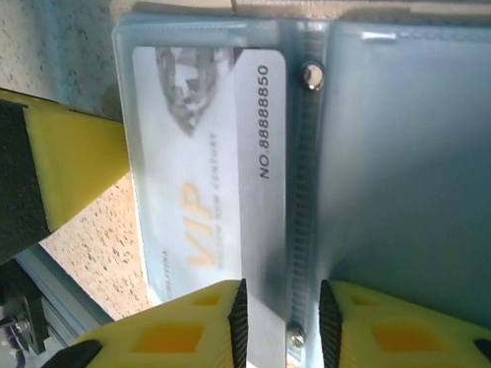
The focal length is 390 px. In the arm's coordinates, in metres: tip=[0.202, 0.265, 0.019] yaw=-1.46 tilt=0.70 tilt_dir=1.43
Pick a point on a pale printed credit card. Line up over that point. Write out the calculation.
Pale printed credit card: pixel (211, 189)
Going straight down, the gripper lands at: (288, 296)
Gap right in the image ≈ -0.024 m
Gap up in the image ≈ 0.023 m
Image right, in the arm's axes = (cos(yaw), sin(yaw)) = (cos(-1.46), sin(-1.46)) = (0.111, -0.994)
Image up, in the arm's axes = (-sin(yaw), cos(yaw)) = (0.994, 0.111)
Move = gap right * image right + gap up * image up = -0.024 * (0.111, -0.994) + 0.023 * (0.994, 0.111) = (0.020, 0.026) m
New position = tip + move = (0.202, 0.265) + (0.020, 0.026) = (0.222, 0.291) m
Distance to move = sqrt(0.020^2 + 0.026^2) = 0.033 m
Lined up before the move (within 0.02 m)? 0.033 >= 0.02, so no
